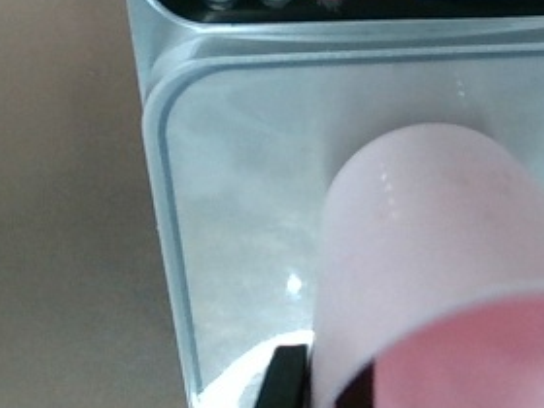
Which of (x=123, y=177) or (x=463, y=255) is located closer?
(x=463, y=255)

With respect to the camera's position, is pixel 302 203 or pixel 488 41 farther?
pixel 302 203

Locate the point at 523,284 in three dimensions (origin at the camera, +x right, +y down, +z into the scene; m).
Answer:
(0.047, 0.015, 0.139)

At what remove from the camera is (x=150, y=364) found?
0.307 m

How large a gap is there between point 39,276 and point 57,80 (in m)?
0.078

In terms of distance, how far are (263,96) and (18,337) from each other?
0.486ft

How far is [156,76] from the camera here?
0.690 feet

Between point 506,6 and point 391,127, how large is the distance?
0.047 metres

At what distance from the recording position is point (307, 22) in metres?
0.201

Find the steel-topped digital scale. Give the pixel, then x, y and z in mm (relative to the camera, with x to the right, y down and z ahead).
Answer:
(405,53), at (36, -41, 200)

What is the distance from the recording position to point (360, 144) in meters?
0.214

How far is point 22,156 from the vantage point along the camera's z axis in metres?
0.252

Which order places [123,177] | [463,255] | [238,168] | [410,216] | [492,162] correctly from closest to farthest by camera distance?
[463,255] → [410,216] → [492,162] → [238,168] → [123,177]

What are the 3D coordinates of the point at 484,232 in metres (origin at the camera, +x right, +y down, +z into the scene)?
(0.045, 0.006, 0.157)

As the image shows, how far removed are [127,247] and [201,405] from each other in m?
0.059

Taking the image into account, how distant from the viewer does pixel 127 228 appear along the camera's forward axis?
27.0cm

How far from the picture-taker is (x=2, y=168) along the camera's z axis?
254 mm

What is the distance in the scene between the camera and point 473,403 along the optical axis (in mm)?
194
